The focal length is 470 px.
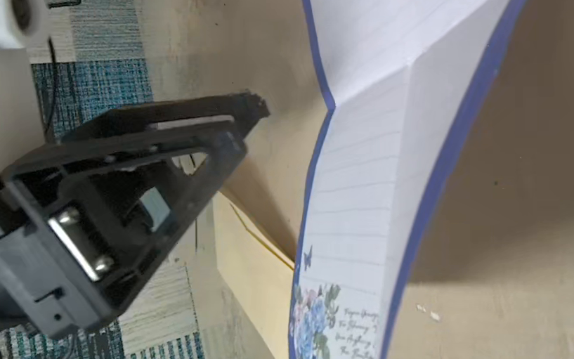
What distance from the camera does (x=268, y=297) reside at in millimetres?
421

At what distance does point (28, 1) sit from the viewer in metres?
0.24

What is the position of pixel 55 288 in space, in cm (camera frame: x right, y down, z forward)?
(-8.8, 3.9, 21.1)

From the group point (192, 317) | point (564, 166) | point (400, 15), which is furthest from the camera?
point (192, 317)

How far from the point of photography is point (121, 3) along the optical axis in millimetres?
943

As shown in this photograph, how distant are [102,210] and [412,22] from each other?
0.473 ft

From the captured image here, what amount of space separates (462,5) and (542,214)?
7.1cm

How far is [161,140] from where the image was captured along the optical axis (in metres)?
0.22

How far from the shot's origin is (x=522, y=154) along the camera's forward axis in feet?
0.47

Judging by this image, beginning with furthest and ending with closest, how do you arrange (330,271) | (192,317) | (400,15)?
(192,317) → (330,271) → (400,15)

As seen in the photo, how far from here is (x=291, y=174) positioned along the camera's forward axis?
1.083 feet

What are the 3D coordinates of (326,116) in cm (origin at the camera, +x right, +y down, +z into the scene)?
(2.4, -3.4, 26.4)

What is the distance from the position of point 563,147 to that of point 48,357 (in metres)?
0.85

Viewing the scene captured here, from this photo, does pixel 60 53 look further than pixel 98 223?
Yes

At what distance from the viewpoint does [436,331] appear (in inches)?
8.11

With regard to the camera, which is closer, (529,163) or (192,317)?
(529,163)

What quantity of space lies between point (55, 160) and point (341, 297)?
135 millimetres

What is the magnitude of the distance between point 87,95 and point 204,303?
1.379 feet

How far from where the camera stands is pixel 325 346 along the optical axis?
23.8 centimetres

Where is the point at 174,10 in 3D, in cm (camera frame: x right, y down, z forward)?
(-12.8, -18.8, 58.3)

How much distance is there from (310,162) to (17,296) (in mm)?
151

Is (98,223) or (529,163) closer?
(529,163)

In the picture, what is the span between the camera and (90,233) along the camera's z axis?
8.19 inches
